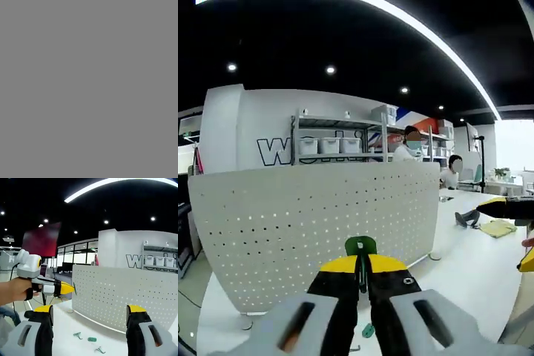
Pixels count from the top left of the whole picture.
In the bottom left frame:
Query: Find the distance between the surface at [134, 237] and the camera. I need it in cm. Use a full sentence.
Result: From where the picture was taken, the surface at [134, 237] is about 234.9 cm away.
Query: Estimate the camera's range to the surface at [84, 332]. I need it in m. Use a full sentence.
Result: The surface at [84, 332] appears at a camera distance of 0.325 m.
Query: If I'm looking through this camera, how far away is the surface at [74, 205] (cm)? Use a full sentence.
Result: From the lens, the surface at [74, 205] is about 206.0 cm away.
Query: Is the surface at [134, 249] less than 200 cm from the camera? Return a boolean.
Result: false
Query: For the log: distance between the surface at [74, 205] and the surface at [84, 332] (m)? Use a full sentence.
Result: The real-world distance between the surface at [74, 205] and the surface at [84, 332] is approximately 3.073 m.
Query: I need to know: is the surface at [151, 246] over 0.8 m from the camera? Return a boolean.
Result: true
